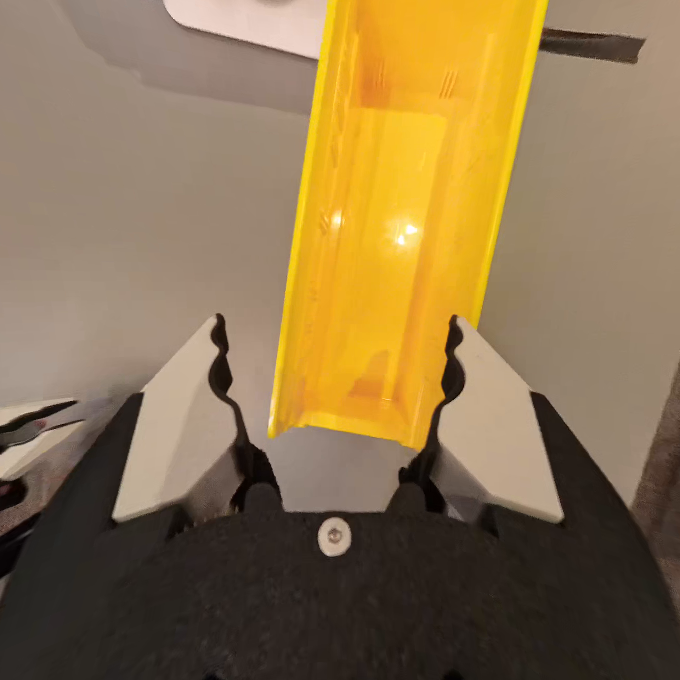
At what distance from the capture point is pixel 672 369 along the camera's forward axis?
0.322 metres

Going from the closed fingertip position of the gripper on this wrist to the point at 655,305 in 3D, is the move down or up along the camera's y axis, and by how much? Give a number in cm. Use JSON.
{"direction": "up", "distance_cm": 2.4}

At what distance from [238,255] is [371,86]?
0.209 m

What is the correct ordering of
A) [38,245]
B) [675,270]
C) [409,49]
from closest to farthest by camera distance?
1. [409,49]
2. [675,270]
3. [38,245]

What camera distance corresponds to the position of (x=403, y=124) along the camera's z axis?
0.793ft

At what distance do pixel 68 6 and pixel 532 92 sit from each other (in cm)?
52.1

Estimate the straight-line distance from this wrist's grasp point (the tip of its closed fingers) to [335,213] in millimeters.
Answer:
125

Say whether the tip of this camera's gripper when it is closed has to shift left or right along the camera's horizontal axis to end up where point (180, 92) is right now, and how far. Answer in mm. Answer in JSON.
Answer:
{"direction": "left", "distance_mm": 180}

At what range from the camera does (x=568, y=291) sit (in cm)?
32.0

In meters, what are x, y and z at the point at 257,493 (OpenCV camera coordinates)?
(-0.017, 0.032, 0.059)

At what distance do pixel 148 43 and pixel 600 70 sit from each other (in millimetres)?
487

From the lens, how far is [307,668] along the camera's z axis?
0.037 metres

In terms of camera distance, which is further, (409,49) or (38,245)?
(38,245)

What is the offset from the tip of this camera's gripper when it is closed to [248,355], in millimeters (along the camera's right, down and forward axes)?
(-112, 34, 198)

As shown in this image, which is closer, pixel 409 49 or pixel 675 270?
pixel 409 49

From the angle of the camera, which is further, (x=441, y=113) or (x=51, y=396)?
(x=51, y=396)

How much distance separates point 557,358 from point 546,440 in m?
0.327

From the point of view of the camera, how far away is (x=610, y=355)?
325 mm

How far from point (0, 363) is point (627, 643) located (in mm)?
583

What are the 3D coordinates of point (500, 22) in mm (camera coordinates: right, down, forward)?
(100, -198, 178)

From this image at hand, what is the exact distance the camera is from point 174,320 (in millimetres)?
351

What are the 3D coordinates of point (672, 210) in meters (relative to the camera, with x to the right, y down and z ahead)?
(0.355, -0.139, 0.305)

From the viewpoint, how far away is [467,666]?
0.122ft

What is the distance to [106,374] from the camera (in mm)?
363

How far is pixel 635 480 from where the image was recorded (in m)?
0.338

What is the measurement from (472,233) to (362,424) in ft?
0.507

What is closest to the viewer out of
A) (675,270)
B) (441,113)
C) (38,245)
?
(441,113)
